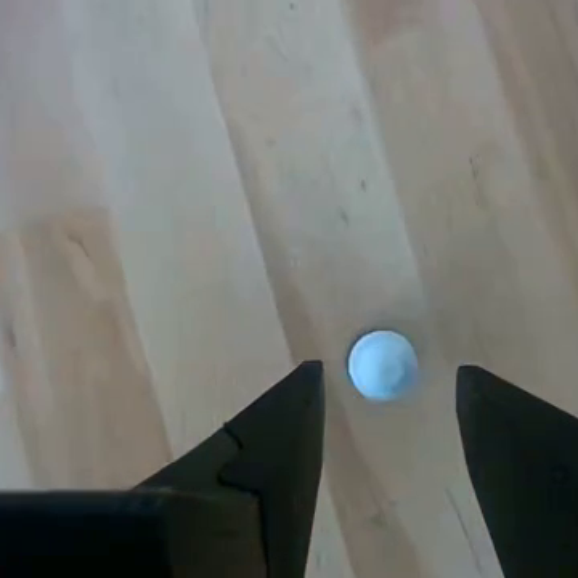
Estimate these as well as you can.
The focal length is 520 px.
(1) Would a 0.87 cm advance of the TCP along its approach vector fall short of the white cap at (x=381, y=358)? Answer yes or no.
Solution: Yes.
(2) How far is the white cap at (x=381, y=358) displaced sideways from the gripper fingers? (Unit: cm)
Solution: 0.1 cm to the left.
